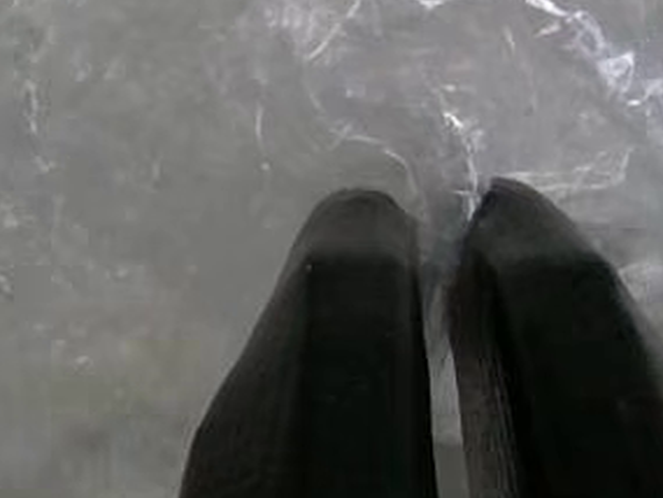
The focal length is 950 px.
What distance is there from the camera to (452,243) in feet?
0.33

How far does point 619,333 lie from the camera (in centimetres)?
6.8

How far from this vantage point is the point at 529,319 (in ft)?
0.23

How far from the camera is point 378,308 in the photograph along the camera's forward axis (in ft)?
0.23

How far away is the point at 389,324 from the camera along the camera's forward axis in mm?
70
